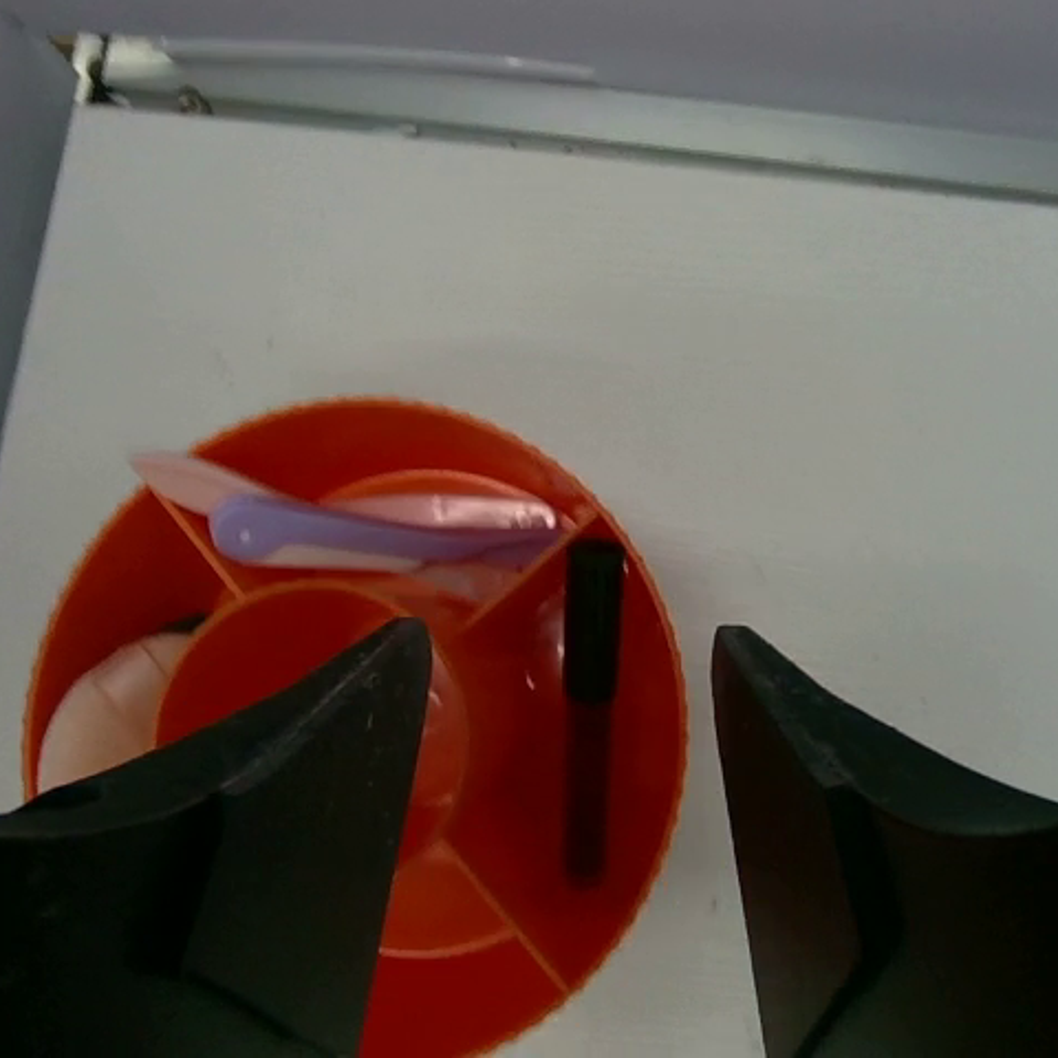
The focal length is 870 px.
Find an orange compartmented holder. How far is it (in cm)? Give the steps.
Position in the image: (530, 935)
Opposite edges: (128, 503), (642, 901)
Apparent size = sqrt((642 - 128)**2 + (901 - 503)**2) = 650 px
Actual size ~ 14.9 cm
Depth = focal length * actual size / apparent size = 870 * 14.9 / 650 = 19.9 cm
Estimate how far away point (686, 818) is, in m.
0.272
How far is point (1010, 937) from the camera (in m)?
0.049
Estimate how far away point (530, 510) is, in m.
0.234
